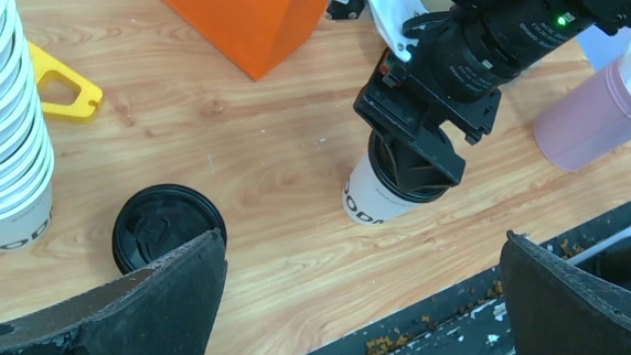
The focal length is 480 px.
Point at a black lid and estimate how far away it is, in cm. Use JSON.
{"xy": [168, 214], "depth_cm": 41.5}
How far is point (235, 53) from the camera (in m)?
0.530
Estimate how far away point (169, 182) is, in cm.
46.3
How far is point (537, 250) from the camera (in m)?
0.125
